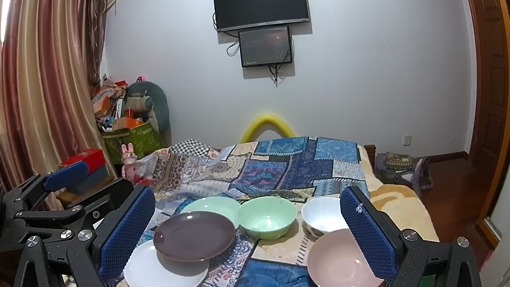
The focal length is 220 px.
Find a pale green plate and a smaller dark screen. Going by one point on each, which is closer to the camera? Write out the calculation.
Pale green plate: at (214, 206), depth ≈ 61.8 cm
Smaller dark screen: at (265, 46), depth ≈ 158.2 cm
Depths: 61.8 < 158.2
Closer to the camera: pale green plate
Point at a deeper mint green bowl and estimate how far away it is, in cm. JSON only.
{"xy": [267, 220], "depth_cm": 52.9}
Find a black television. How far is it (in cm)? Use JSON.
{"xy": [260, 0], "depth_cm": 149.0}
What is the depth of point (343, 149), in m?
0.92
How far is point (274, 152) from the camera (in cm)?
103.6
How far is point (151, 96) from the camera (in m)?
1.84
